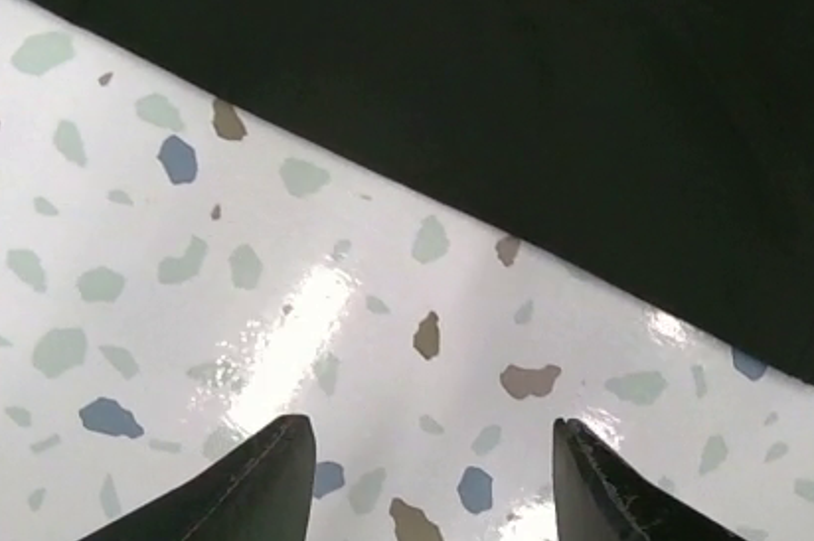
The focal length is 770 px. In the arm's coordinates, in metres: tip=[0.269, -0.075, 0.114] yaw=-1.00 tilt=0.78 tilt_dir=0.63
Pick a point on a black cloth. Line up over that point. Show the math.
Black cloth: pixel (682, 54)
Spot straight below the gripper: (460, 360)
Gap right in the image ≈ 0.069 m
Gap up in the image ≈ 0.098 m
Image right, in the arm's axes = (cos(yaw), sin(yaw)) = (cos(-1.00), sin(-1.00)) = (0.540, -0.841)
Image up, in the arm's axes = (-sin(yaw), cos(yaw)) = (0.841, 0.540)
Move = gap right × image right + gap up × image up = 0.069 × (0.540, -0.841) + 0.098 × (0.841, 0.540) = (0.120, -0.005) m
Goal = tip + move = (0.269, -0.075) + (0.120, -0.005) = (0.389, -0.080) m
Length of the move = √(0.120² + (-0.005)²) = 0.120 m
Lined up already (within 0.02 m)? 0.120 ≥ 0.02, so no
